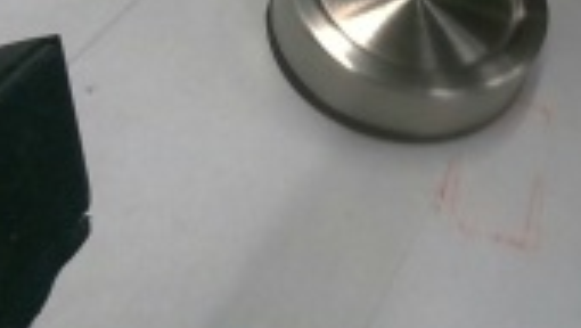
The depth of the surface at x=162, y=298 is 16 centimetres.
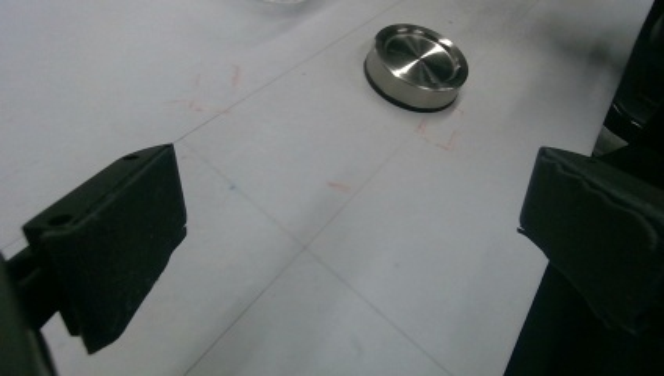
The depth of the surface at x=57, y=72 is 20 centimetres.
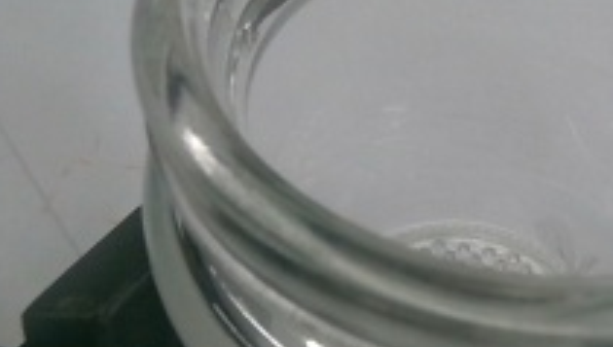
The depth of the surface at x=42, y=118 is 25 centimetres.
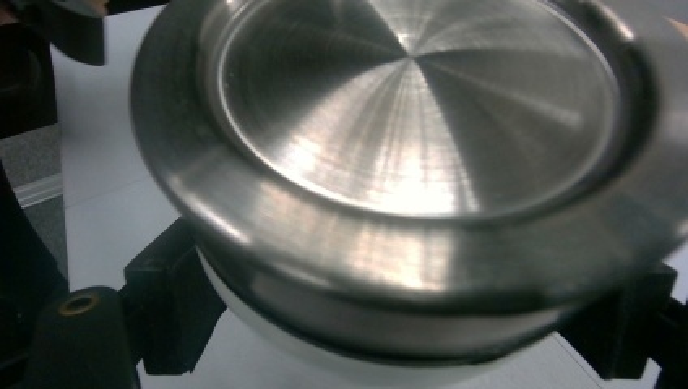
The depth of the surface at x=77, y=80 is 30 centimetres.
